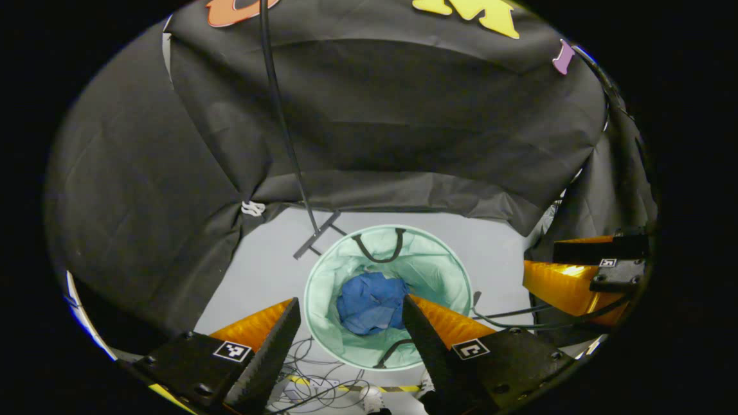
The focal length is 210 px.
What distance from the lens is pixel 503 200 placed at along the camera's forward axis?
0.835m

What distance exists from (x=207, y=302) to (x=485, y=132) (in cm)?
143.6

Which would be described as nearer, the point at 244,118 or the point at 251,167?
the point at 244,118

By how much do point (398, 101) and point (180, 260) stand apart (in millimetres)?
1092

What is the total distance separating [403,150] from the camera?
26.78 inches

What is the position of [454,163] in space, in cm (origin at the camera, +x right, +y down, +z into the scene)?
(32.8, -19.1, 71.9)

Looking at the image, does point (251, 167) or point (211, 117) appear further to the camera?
point (251, 167)

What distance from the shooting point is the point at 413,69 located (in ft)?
1.394

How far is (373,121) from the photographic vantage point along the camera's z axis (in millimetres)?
583

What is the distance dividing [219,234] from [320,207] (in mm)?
532

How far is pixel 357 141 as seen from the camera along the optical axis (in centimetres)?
65.1

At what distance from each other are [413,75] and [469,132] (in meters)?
0.288

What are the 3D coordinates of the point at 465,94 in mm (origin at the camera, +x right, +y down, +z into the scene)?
(290, -376, 471)

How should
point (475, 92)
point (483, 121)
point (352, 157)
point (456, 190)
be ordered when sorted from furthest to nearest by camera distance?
point (456, 190) > point (352, 157) > point (483, 121) > point (475, 92)

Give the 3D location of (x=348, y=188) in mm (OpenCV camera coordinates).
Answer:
(-89, -93, 879)

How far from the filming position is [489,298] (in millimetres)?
655

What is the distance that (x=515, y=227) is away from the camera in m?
0.873

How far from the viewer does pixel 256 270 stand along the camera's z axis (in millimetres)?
774

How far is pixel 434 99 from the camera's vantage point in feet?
1.654

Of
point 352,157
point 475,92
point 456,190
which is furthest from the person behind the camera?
point 456,190

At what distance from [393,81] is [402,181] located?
0.475 meters

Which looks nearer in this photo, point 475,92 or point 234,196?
point 475,92

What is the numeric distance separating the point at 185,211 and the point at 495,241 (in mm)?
1371
